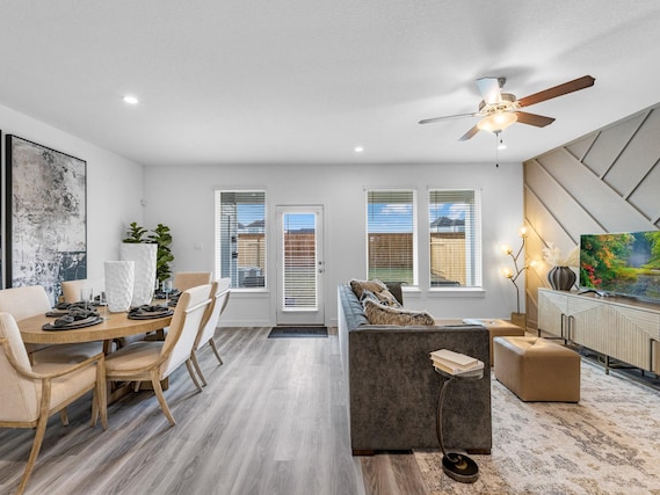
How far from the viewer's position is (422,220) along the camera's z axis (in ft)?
17.6

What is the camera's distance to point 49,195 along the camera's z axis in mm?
3440

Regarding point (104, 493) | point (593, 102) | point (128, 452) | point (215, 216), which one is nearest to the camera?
point (104, 493)

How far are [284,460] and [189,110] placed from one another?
3.09 meters

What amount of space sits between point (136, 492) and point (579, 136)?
5.46 metres

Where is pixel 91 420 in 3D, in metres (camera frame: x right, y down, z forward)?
(-1.74, 1.25, 2.32)

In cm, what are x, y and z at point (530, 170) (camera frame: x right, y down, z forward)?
(316, -121, 518)

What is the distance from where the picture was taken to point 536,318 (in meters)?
5.07

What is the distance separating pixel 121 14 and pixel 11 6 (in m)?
0.57

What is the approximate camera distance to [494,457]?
1962 mm

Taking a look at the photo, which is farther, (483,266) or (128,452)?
(483,266)

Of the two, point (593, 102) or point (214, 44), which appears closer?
point (214, 44)

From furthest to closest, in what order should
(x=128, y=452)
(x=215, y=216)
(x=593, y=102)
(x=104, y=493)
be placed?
(x=215, y=216) > (x=593, y=102) > (x=128, y=452) > (x=104, y=493)

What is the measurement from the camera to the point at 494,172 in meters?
5.33

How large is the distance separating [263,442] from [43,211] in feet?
10.9

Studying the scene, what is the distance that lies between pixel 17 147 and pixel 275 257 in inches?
128

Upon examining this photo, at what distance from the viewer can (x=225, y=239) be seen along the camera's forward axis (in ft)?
17.6

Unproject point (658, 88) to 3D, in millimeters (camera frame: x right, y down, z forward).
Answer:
(2806, -1361, 2836)

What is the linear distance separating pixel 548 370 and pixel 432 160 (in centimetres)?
345

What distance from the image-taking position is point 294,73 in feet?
8.20

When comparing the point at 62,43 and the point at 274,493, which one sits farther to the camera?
the point at 62,43

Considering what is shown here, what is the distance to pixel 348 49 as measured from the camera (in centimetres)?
220

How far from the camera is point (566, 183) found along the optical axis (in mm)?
4454
